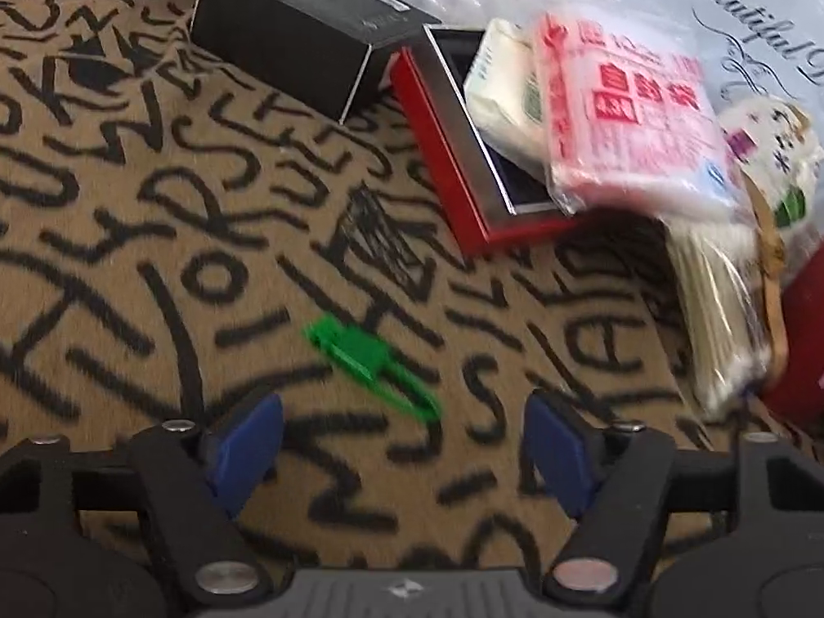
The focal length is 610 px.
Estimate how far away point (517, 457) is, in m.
0.179
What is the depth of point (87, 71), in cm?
23.4
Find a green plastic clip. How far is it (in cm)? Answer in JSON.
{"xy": [371, 356], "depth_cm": 18.2}
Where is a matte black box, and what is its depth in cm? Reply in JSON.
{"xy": [300, 27], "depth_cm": 26.8}
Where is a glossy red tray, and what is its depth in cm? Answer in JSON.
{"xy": [455, 174], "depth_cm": 24.3}
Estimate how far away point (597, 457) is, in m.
0.095
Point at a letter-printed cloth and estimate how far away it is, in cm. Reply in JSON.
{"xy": [6, 207], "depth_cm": 16.7}
